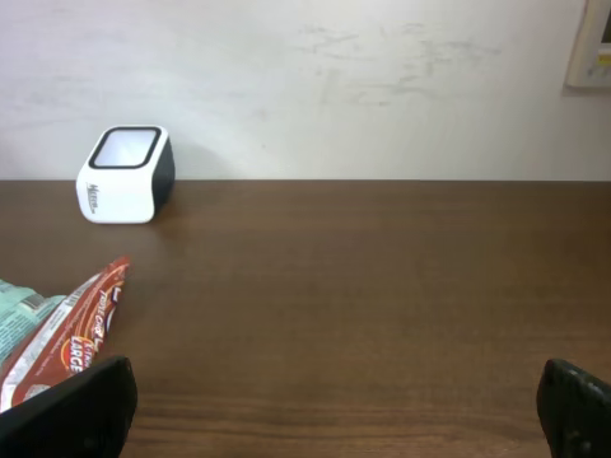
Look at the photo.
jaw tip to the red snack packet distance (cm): 29.4
